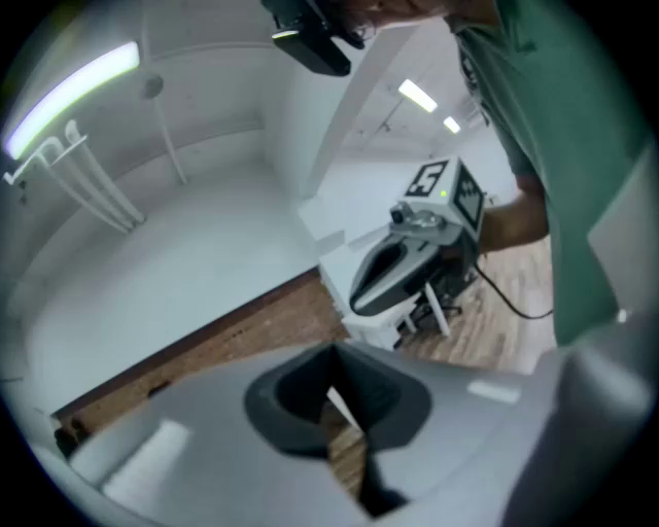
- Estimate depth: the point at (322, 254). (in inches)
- 65.1 in
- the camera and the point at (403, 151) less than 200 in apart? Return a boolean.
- True
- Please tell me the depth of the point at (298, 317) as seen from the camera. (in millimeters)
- 1564 mm
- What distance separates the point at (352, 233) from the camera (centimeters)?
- 196.5 cm
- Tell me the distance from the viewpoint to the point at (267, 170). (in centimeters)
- 175.5 cm
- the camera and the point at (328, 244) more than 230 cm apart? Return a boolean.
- False
